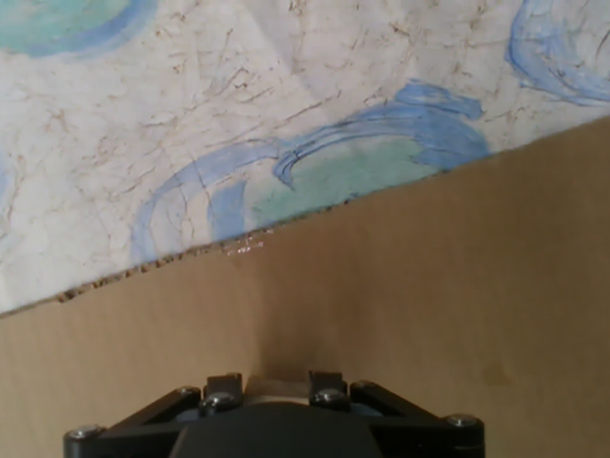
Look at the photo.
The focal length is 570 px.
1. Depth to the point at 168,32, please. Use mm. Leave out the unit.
283
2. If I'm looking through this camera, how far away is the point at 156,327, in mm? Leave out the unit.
279
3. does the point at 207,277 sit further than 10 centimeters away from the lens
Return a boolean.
true
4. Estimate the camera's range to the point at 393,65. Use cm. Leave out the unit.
29.4
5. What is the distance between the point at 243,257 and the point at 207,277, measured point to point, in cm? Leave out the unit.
2.0
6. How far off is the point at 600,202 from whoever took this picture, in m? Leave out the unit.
0.299
